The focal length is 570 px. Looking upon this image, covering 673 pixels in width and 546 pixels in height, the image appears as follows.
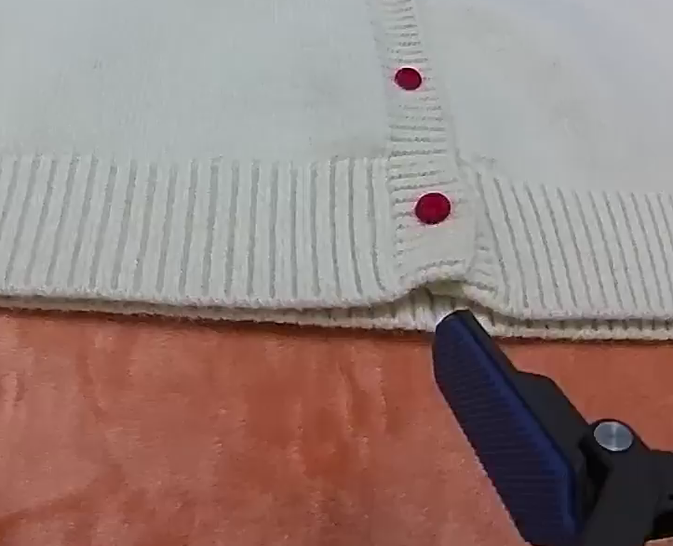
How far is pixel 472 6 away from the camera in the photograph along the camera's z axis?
0.281 metres

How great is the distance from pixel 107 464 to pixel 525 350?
14.0 cm

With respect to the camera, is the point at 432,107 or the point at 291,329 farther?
the point at 432,107

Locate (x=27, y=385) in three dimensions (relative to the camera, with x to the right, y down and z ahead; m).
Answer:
(-0.094, 0.039, 0.160)

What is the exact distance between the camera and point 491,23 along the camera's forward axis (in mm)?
275

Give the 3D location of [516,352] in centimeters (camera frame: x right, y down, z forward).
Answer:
(6.3, 2.9, 19.3)

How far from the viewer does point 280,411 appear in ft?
0.566

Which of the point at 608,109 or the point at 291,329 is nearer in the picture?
the point at 291,329

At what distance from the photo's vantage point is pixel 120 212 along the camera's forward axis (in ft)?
0.615

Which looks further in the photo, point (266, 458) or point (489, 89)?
point (489, 89)

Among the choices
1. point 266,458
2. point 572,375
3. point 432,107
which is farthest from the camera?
point 432,107

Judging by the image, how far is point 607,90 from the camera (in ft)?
0.850

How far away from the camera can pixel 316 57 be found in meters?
0.243

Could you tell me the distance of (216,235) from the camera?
189mm

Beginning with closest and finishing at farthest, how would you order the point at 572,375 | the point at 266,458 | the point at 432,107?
the point at 266,458 → the point at 572,375 → the point at 432,107

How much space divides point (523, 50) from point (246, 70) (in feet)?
0.469

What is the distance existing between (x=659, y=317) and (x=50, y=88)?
26.7 cm

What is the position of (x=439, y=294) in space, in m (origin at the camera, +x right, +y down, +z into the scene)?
(0.035, 0.008, 0.193)

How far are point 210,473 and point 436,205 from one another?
116 millimetres

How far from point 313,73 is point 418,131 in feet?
0.177

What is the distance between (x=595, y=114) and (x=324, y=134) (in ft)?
0.446

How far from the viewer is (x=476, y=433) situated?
10.0cm

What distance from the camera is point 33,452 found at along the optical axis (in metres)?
0.150
